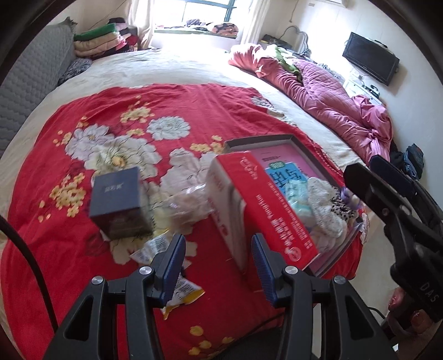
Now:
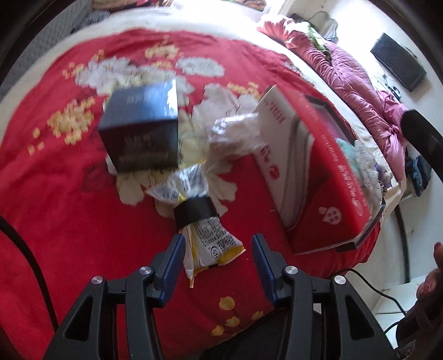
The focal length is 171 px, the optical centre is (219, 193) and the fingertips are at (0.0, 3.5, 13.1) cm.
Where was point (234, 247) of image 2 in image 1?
[194, 291]
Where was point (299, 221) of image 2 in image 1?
[247, 267]
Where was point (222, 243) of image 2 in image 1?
[183, 289]
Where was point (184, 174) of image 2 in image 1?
[153, 243]
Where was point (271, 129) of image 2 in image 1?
[216, 197]
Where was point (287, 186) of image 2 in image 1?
[233, 242]
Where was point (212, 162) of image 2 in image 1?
[175, 229]
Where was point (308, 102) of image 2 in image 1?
[251, 160]
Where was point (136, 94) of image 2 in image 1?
[111, 184]
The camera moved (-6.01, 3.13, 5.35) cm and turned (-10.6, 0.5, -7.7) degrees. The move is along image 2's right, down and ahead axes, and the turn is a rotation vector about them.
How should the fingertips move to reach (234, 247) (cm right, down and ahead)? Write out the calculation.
Match in image 1: (194, 291)
Lens distortion: too large to triangulate
Estimated depth ≈ 14.2 cm
Right of the camera = (x − centre x) × depth / focal length = (234 − 219) × 14.2 / 171 = 1.2 cm
Down from the camera = (y − centre y) × depth / focal length = (247 − 193) × 14.2 / 171 = 4.5 cm
From the fingertips = (right, down, depth) − fingertips = (1.2, 4.5, 14.2) − (0.0, 3.5, 13.1) = (1.2, 1.0, 1.1) cm
Between the fingers? maybe
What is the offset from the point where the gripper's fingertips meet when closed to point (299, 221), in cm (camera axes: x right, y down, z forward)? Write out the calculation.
Match in image 1: (247, 267)
Lens distortion: too large to triangulate
Estimated depth ≈ 16.2 cm
Right of the camera ≈ 8.3 cm
Down from the camera ≈ 2.9 cm
From the fingertips = (right, down, depth) − fingertips = (8.3, 2.9, 16.2) − (0.0, 3.5, 13.1) = (8.3, -0.6, 3.1) cm
Between the fingers? no
